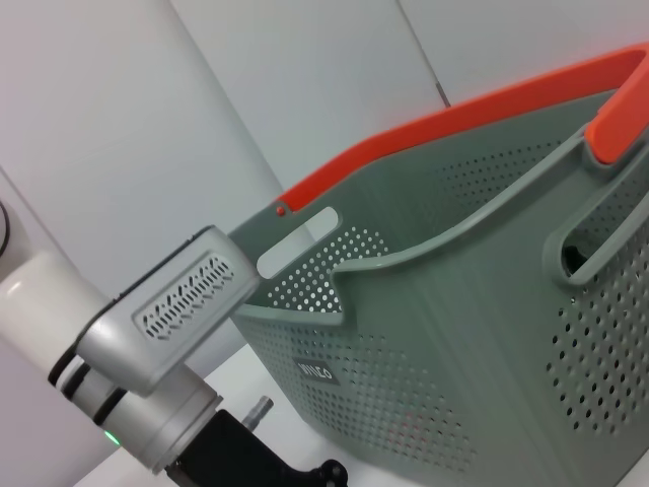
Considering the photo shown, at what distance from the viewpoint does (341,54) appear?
0.615 m

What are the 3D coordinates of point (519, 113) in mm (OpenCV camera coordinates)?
(144, -101, 473)

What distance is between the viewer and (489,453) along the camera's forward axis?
333 millimetres

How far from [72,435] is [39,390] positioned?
75 millimetres

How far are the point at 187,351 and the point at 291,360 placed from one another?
0.510 feet

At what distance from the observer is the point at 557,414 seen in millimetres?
322

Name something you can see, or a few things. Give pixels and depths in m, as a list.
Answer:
- bin (456, 336): 0.302 m

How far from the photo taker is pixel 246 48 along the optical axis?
0.732 m

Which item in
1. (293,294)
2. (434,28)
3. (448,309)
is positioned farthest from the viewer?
(293,294)

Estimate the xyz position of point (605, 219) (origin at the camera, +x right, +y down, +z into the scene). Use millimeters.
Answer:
(194, -18, 437)

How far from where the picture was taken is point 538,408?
0.316 metres

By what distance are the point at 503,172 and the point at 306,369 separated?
0.757ft

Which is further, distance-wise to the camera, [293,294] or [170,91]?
[170,91]

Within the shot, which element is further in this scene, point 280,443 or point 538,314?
point 280,443

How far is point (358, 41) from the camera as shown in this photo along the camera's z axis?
586 mm

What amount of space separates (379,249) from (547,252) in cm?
34.4

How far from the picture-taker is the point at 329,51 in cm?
62.5

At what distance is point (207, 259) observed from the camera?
0.331 meters
